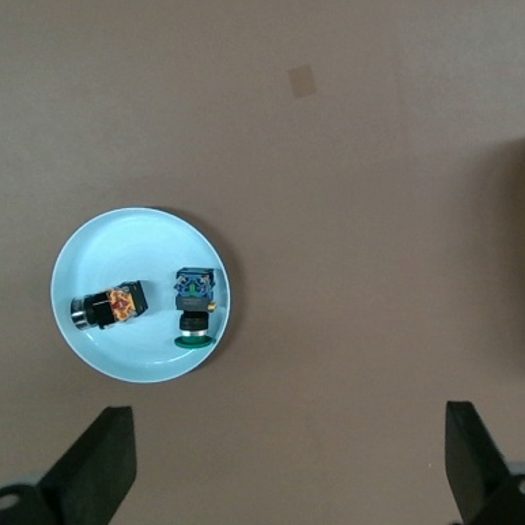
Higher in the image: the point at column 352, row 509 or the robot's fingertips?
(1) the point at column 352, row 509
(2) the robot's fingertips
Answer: (2)
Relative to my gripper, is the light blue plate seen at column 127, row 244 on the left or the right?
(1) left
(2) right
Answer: (1)
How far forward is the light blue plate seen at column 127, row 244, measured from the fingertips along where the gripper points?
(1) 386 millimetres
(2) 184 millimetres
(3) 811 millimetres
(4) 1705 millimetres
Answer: (1)
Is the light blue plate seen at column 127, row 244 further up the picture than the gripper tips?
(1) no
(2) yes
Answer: (2)
